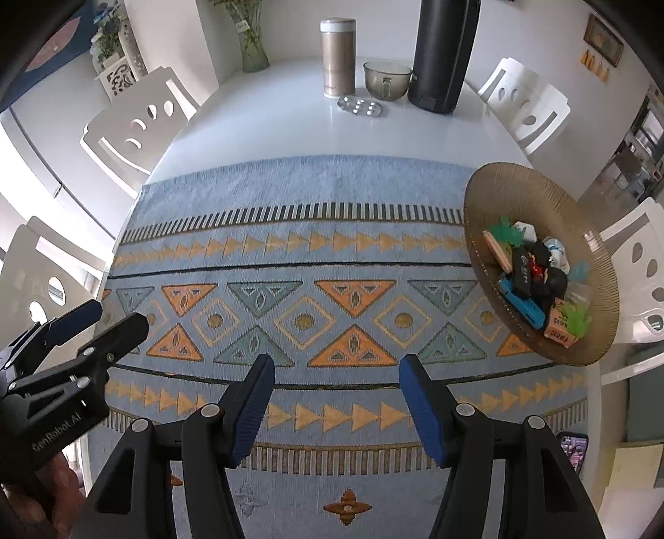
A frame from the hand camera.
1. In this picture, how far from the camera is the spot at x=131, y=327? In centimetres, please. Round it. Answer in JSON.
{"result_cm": 11}
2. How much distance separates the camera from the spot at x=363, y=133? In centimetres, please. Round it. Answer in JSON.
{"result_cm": 37}
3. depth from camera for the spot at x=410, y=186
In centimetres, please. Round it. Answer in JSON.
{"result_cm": 32}
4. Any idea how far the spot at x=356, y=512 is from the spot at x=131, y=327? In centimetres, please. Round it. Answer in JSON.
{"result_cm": 24}
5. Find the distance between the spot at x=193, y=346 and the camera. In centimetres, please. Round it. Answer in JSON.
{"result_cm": 24}
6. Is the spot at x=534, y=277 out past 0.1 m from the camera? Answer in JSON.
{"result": true}
